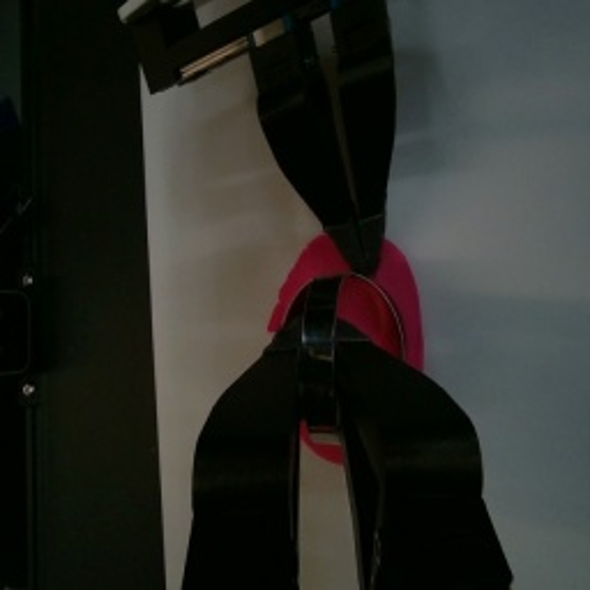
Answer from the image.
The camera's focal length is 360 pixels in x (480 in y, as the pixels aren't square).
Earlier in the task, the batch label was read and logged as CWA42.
Question: Less than 510 millimeters from the camera: is that where the spot at pixel (111,554) is?
Answer: yes

Question: Which is closer: the round metal cutter at (312,369), the point at (220,277)?
Answer: the round metal cutter

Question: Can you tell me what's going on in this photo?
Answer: In a dimly lit scene, black gripper fingers hold a shiny metal ring over a flat pink piece on a pale surface, while another black gripper reaches in from the top.

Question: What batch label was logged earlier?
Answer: CWA42

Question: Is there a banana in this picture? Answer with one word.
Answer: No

Question: which is nearer, the flat pink dough disc at (404,289) or the spot at pixel (84,328)
Answer: the flat pink dough disc at (404,289)

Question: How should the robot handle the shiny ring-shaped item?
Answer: Grip it firmly by its rim and keep it level while moving it straight up or down.

